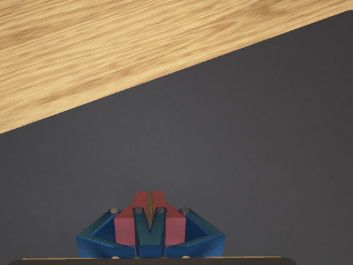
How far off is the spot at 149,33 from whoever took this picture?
Its depth is about 15.9 centimetres.

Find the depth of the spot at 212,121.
Its depth is about 17.4 centimetres.

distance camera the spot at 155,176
Depth: 16.3 centimetres.

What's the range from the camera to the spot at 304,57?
About 19.2 centimetres from the camera.

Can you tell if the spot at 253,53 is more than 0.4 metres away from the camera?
No.

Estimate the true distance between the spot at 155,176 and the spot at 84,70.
That's roughly 10.0 centimetres.

